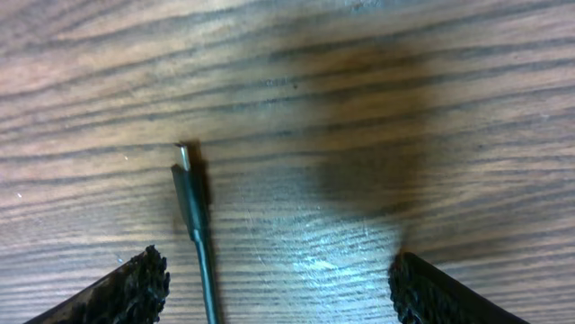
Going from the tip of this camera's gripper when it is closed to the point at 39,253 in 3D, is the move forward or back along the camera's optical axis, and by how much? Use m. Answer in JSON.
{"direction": "forward", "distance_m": 0.028}

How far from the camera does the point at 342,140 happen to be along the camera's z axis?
0.09m

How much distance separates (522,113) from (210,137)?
89 mm

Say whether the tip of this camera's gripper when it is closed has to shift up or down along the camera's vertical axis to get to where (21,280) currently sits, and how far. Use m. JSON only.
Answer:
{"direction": "down", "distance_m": 0.019}

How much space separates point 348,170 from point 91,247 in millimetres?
107

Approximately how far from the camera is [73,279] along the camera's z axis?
0.12 metres

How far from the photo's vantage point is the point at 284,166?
0.304 feet

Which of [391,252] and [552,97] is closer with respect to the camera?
[552,97]

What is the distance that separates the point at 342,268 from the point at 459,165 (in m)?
0.05

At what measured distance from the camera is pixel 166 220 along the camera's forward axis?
107mm

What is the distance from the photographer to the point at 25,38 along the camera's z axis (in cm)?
9.0

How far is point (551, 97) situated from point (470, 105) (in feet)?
0.06

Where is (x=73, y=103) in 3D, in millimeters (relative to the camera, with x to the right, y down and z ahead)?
(-70, -19, 96)

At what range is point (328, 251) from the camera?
101 mm

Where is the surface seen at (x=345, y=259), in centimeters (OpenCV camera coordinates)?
(2.1, 3.4, 10.1)

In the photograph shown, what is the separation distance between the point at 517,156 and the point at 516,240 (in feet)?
0.09

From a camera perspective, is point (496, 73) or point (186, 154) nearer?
point (496, 73)

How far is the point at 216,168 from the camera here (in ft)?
0.32

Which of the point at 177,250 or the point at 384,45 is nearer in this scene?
the point at 384,45

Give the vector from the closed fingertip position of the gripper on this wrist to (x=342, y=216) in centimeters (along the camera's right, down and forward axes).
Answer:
(1.9, -1.7, 0.1)

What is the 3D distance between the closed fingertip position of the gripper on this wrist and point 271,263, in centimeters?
1.3

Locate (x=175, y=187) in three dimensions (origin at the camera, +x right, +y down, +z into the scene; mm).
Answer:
(-37, 9, 99)

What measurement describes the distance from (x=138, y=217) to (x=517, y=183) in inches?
4.94

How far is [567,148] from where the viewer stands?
7.9 cm

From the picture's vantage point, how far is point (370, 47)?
0.08 m
